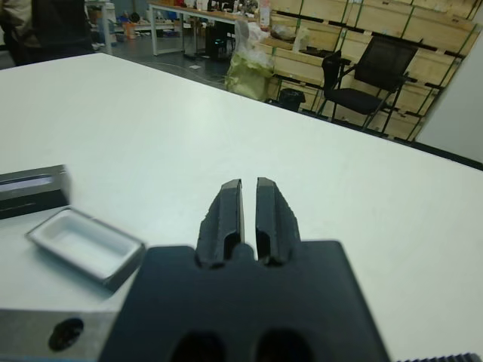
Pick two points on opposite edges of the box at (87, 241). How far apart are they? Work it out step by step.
Real size ≈ 4.9 cm
Opposite edges: (73, 264), (100, 221)
Size in the image = √((100 − 73)² + (264 − 221)²) = 51 px
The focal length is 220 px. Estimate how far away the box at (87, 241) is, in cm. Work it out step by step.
Depth = focal length × real size / size in the image = 220 × 4.9 / 51 = 21.1 cm
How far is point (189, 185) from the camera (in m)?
0.332
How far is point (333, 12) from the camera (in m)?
2.256
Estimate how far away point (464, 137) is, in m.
2.023
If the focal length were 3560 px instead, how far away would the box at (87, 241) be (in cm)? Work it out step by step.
Depth = focal length × real size / size in the image = 3560 × 4.9 / 51 = 342.0 cm
